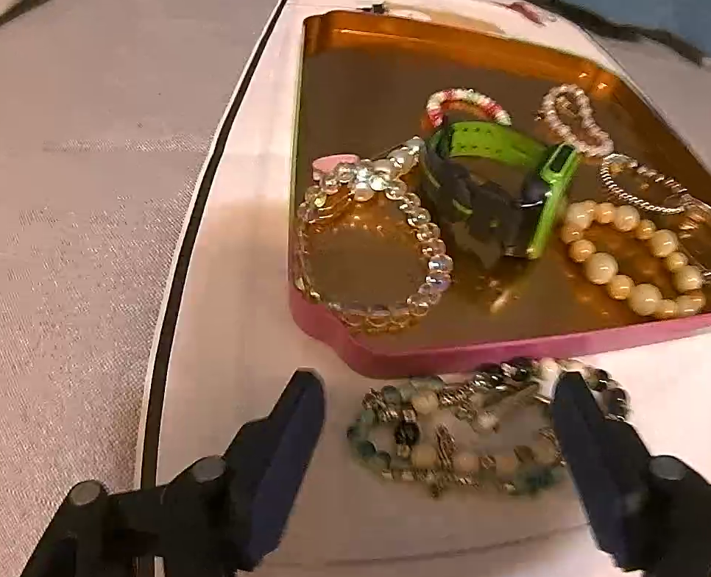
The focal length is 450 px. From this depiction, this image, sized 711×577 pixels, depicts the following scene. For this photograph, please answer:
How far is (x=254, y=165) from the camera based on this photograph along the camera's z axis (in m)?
0.194

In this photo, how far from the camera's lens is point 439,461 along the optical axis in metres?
0.120

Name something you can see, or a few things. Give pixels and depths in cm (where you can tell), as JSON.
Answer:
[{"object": "cream bead bracelet", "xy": [635, 256]}, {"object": "green watch", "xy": [495, 183]}, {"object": "tray", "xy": [517, 345], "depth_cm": 13.2}, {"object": "clear crystal bracelet", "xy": [370, 249]}]

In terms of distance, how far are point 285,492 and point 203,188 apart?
0.137 meters

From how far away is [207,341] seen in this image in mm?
141

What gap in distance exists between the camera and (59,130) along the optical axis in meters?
0.200

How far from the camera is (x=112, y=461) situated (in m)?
0.113

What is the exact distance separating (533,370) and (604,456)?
6.4 centimetres

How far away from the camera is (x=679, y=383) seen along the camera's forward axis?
5.63 inches

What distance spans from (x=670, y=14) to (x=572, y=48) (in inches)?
7.37

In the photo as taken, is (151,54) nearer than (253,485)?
No

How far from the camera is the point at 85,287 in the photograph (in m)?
0.147

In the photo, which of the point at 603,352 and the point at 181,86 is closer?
the point at 603,352

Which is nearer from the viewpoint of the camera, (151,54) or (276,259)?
(276,259)

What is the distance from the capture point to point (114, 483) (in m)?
0.110

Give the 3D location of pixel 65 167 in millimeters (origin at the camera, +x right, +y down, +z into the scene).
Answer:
(-145, -55, 183)

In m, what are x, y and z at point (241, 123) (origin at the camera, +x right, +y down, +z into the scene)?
(-0.059, -0.081, 0.213)

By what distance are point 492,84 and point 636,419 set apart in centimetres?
23.5
